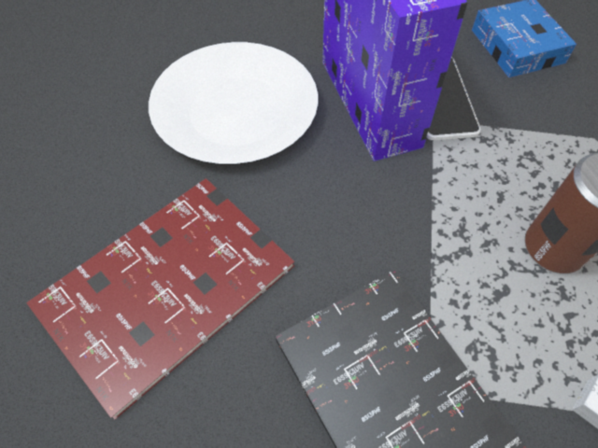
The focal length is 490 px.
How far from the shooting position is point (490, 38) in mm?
659

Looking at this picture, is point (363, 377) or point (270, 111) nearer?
point (363, 377)

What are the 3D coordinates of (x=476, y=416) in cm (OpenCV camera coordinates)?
(15.1, 16.5, 41.0)

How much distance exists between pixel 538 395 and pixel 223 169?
0.40 metres

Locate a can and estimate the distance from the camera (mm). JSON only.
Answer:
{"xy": [587, 212], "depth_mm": 406}

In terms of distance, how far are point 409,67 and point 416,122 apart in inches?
3.43

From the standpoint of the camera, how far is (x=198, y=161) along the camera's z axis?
57.7 cm

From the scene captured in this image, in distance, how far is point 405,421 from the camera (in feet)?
1.34

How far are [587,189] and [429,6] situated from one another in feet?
0.68

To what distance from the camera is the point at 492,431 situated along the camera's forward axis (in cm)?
40.3

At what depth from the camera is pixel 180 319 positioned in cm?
46.6

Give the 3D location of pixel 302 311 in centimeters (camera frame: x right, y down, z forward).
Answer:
(0.3, 8.5, 47.9)

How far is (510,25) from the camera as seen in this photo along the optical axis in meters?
0.65

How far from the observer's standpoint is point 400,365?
0.43 meters

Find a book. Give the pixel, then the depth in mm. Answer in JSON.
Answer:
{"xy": [159, 294], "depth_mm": 480}

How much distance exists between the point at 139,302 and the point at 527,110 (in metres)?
0.52

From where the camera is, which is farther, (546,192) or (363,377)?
(546,192)

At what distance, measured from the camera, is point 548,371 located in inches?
17.37

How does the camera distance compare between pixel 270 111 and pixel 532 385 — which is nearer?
pixel 532 385
